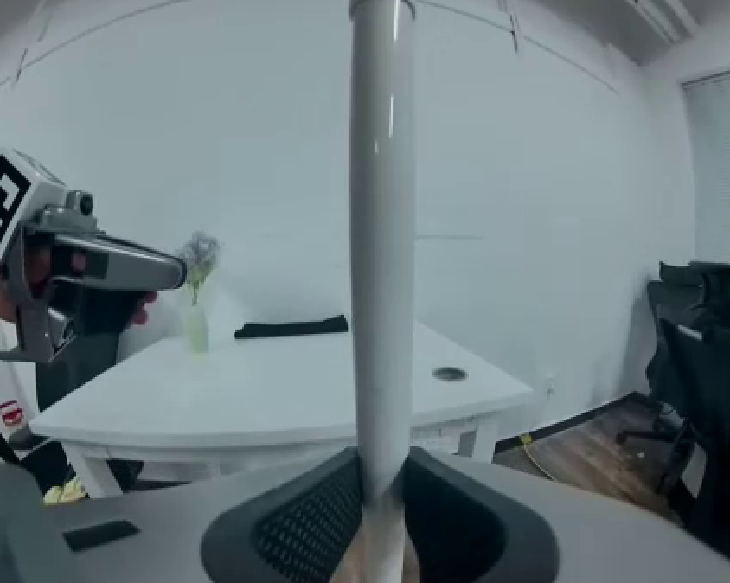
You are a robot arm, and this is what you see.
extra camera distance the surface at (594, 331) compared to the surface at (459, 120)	220 millimetres
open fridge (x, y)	No open fridge in view
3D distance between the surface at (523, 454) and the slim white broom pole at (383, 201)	1462 millimetres
